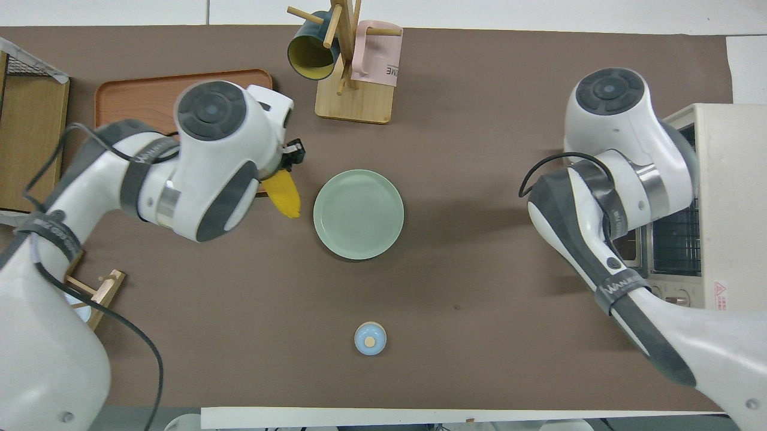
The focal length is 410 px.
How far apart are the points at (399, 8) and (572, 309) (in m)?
0.74
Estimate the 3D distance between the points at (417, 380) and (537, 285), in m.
0.31
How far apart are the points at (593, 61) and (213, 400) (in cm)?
105.5
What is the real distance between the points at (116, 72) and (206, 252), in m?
0.44
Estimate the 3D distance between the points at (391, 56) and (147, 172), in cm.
42.9
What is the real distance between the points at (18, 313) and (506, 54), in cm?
89.4
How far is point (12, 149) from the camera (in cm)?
84.6
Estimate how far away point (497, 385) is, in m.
0.82
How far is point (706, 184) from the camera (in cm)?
65.8
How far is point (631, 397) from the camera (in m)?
0.82
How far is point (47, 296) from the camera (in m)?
0.36
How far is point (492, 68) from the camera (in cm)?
88.2
